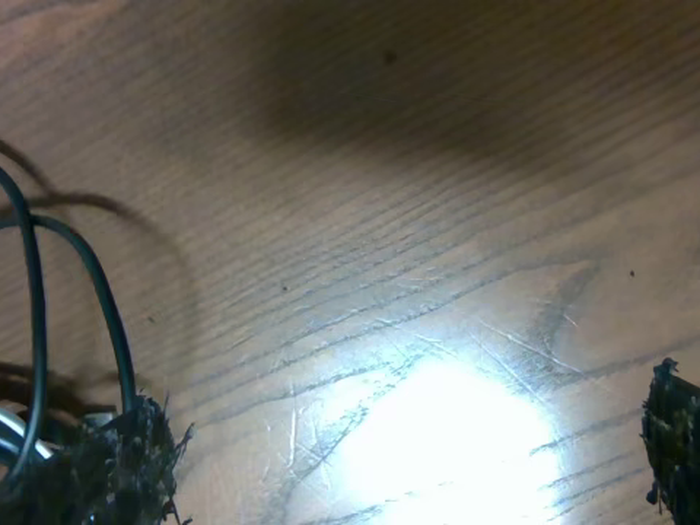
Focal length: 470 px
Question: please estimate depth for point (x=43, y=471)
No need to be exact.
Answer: 7 centimeters

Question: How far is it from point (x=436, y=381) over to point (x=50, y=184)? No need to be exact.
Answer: 18 centimeters

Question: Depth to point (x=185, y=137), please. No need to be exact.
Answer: 20 centimeters

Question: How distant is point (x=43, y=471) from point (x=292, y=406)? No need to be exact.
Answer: 15 centimeters

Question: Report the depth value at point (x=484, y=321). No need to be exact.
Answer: 20 centimeters

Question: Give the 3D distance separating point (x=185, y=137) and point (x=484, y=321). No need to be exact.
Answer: 15 centimeters

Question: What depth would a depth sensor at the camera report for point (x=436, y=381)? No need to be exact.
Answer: 20 centimeters

